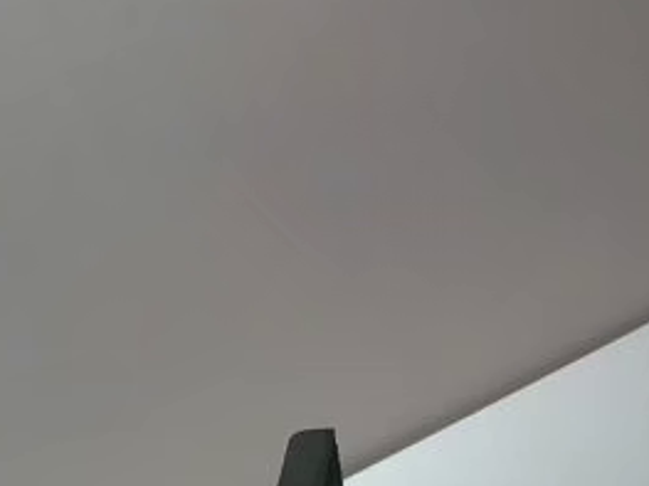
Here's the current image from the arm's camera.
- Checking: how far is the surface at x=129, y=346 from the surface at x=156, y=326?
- 1.7 cm
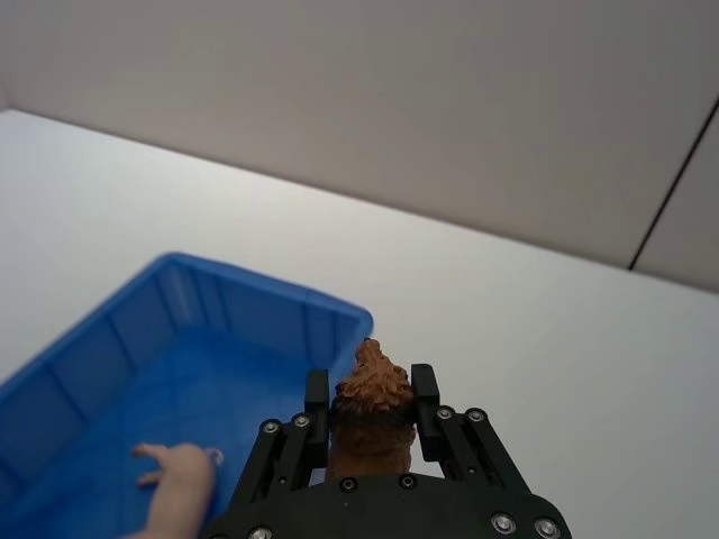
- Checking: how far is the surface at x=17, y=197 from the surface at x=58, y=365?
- 38.8 cm
